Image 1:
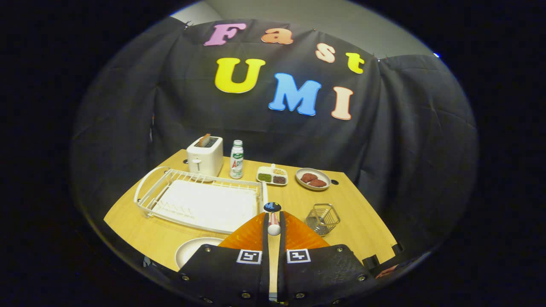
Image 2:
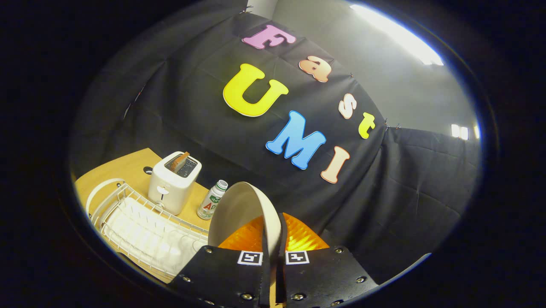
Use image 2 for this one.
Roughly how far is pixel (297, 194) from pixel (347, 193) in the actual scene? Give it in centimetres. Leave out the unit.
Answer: 47.8
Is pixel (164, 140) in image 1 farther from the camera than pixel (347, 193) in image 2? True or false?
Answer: False
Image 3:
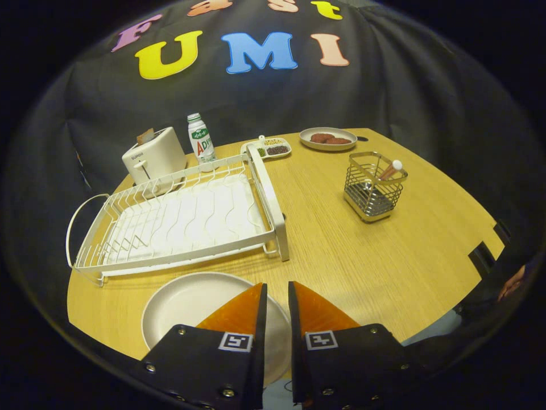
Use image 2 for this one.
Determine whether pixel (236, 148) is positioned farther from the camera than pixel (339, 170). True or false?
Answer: False
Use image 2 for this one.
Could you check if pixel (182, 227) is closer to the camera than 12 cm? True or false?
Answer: False
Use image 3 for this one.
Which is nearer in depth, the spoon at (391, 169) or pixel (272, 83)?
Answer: spoon at (391, 169)
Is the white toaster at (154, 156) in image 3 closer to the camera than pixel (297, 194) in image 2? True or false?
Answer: True
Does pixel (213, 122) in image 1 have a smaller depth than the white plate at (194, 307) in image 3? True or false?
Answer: False
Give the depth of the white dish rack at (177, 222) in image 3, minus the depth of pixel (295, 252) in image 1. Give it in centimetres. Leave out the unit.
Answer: 26.8
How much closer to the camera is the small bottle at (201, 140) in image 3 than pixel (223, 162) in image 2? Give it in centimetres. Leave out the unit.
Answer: 27.1
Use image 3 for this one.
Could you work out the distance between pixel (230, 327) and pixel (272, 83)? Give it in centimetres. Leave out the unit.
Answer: 90.9
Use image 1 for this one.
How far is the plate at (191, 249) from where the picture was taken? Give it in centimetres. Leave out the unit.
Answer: 21.8
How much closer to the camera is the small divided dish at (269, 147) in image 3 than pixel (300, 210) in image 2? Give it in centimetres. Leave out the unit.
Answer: 34.5
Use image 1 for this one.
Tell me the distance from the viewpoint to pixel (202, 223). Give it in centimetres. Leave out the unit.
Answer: 32.1
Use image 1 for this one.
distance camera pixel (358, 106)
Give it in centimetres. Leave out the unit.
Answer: 89.5
